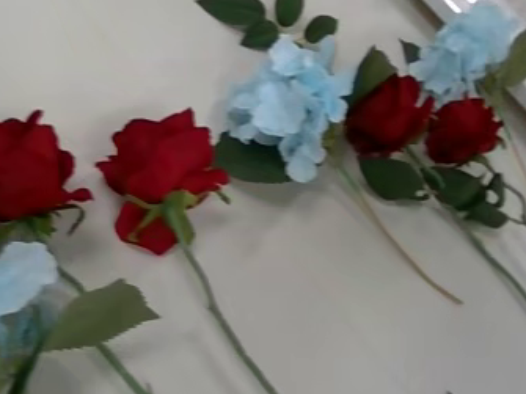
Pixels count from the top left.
If only a small saucer is free to put one down on, which would fit on it more easily, the pale blue flower at pixel (467, 51) or the broad green leaf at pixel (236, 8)? Answer in JSON.
Answer:
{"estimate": "the broad green leaf"}
If a list named the broad green leaf as the bulky one and the pale blue flower at pixel (467, 51) as the compact one, would the list contain an error? Answer in JSON.
Answer:
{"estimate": "yes"}
Suppose the pale blue flower at pixel (467, 51) gets carried past the broad green leaf to its far side. Would it go right or left across the image? Answer in JSON.
Answer:
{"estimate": "left"}
If a vertical crop line were drawn between the broad green leaf and the pale blue flower at pixel (467, 51), which side, right or left, should you keep to retain the pale blue flower at pixel (467, 51)? Answer in JSON.
Answer:
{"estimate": "right"}
